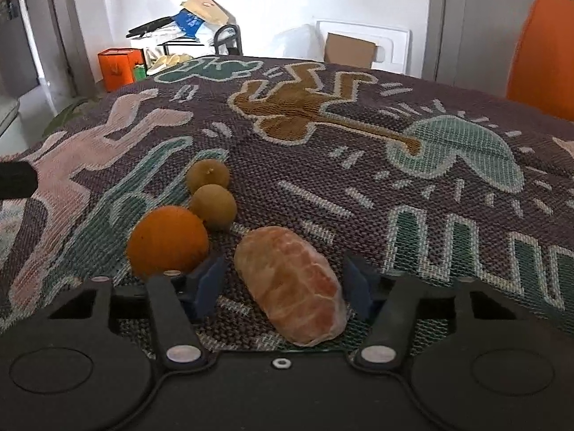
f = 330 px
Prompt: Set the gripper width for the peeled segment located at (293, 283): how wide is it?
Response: about 38 mm

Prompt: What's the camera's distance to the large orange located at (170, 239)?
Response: about 146 mm

